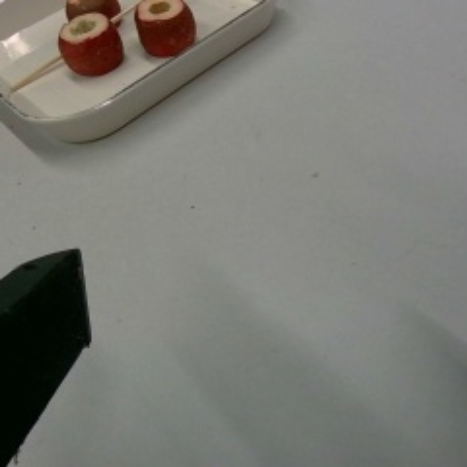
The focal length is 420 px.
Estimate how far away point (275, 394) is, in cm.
11.1
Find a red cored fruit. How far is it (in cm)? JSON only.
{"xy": [166, 26], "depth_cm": 20.2}
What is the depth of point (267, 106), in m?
0.184
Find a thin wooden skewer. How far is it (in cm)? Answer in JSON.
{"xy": [45, 69], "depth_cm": 22.8}
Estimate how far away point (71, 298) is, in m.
0.084
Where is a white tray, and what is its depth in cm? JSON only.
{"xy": [0, 43], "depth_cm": 25.6}
